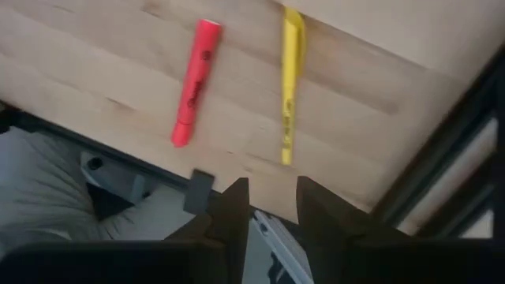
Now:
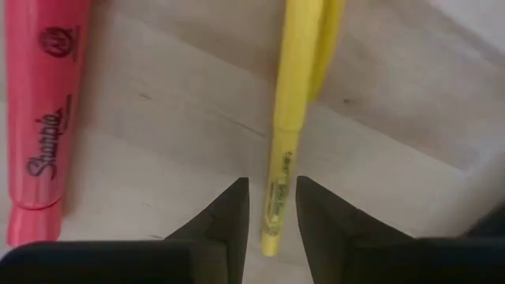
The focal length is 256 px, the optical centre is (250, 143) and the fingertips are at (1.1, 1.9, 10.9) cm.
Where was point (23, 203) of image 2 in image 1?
[182, 121]
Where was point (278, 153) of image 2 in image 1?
[284, 100]
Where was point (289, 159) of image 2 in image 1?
[290, 103]
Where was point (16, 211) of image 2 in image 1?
[178, 126]
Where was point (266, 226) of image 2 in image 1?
[282, 142]
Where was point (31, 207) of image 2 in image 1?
[184, 123]
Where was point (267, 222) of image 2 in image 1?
[283, 140]
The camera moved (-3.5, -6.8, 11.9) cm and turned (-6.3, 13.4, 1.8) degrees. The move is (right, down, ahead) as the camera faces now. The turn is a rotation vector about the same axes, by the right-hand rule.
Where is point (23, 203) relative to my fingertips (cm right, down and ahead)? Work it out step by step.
In image 1: (182, 121)
Lens distortion: small
Without the rotation = (182, 121) rotated by (6.3, -13.4, -1.8) degrees = (109, 92)
Disparity in y = 92 − 203 = -111 px
Pixels from centre = 92 − 143 = -51 px
Depth = (focal length × move down − pixels from centre × move ahead) / disparity = (256 × (-6.8) − (-51) × 11.9) / (-111) = (-1740.8 − (-606.9)) / (-111) = -1133.9 / (-111) = 10.2 cm
Right of the camera ≈ -9.2 cm
Down from the camera ≈ 2.4 cm
From the fingertips = (right, down, depth) − fingertips = (-9.2, 2.4, 10.2) − (1.1, 1.9, 10.9) = (-10.3, 0.5, -0.7) cm
Is that point where the fingertips would close? no
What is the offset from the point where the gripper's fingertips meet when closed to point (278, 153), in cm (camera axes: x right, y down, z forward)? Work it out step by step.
In image 1: (284, 100)
Lens distortion: small
Without the rotation = (284, 100) rotated by (6.3, -13.4, -1.8) degrees = (222, 70)
Disparity in y = 70 − 153 = -83 px
Pixels from centre = 70 − 143 = -73 px
Depth = (focal length × move down − pixels from centre × move ahead) / disparity = (256 × (-6.8) − (-73) × 11.9) / (-83) = (-1740.8 − (-868.7)) / (-83) = -872.1 / (-83) = 10.5 cm
Right of the camera = (x − centre x) × depth / focal length = (278 − 250) × 10.5 / 256 = 1.1 cm
Down from the camera = (y − centre y) × depth / focal length = (153 − 143) × 10.5 / 256 = 0.4 cm
From the fingertips = (right, down, depth) − fingertips = (1.1, 0.4, 10.5) − (1.1, 1.9, 10.9) = (0.0, -1.5, -0.4) cm
Is that point where the fingertips would close? maybe
